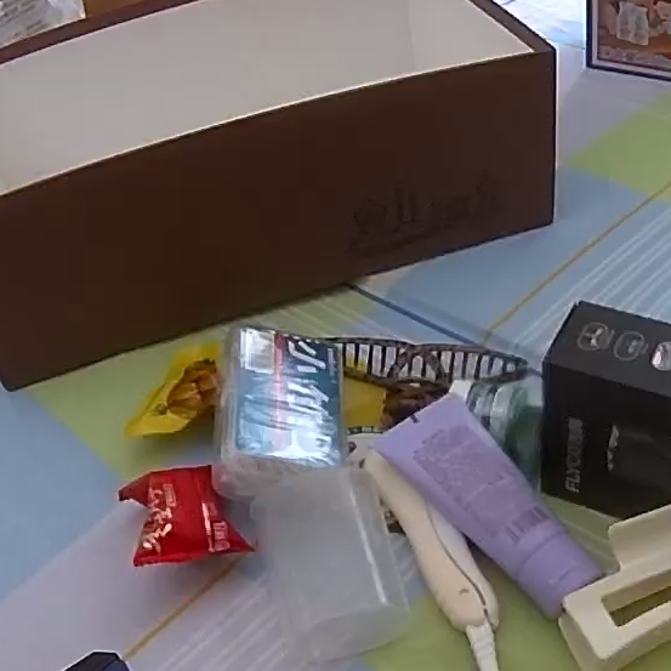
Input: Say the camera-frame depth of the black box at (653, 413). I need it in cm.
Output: 34.2 cm or so.
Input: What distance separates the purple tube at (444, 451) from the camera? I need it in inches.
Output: Depth: 15.1 in.
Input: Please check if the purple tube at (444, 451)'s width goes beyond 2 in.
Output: No
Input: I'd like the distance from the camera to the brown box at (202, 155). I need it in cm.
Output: 42.3 cm or so.
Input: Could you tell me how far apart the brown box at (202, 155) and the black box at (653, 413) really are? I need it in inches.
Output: Estimated: 9.9 in.
